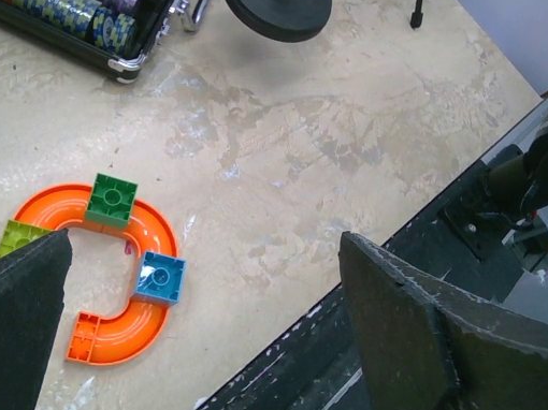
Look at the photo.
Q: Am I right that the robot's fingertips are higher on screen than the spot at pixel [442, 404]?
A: yes
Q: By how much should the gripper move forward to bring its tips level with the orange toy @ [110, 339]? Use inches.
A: about 1.7 in
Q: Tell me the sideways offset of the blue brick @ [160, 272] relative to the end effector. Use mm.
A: left 42 mm
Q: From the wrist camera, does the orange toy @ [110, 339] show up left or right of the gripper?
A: left
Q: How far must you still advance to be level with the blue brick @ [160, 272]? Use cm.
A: about 8.4 cm
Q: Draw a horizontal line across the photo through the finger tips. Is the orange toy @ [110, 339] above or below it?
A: below
